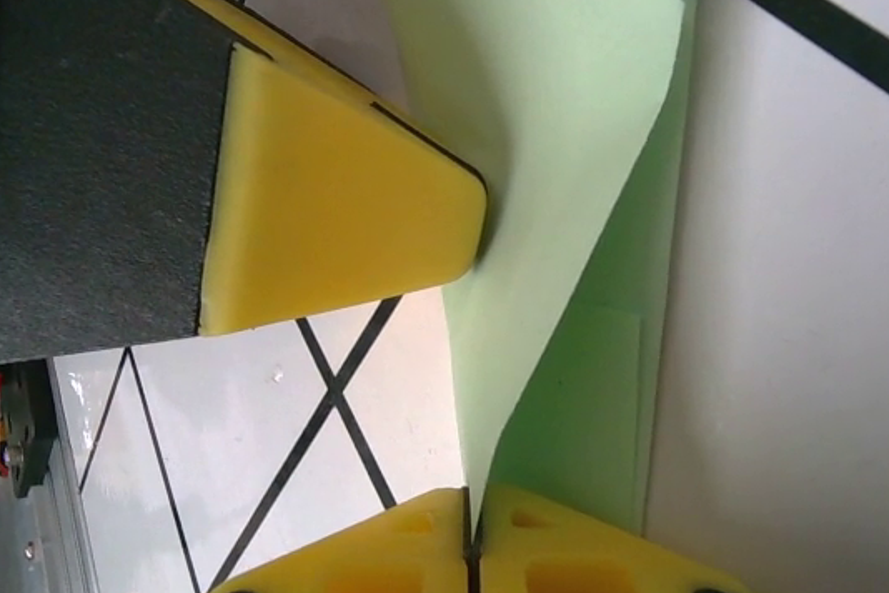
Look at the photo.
To be aimed dead at the paper seen at (536, 32), I should move in my camera view up.
The approach-axis offset between the TCP and the paper seen at (536, 32) is 2.9 centimetres.
Compared with the fingertips, the paper seen at (536, 32) sits off to the side by 0.8 centimetres right.
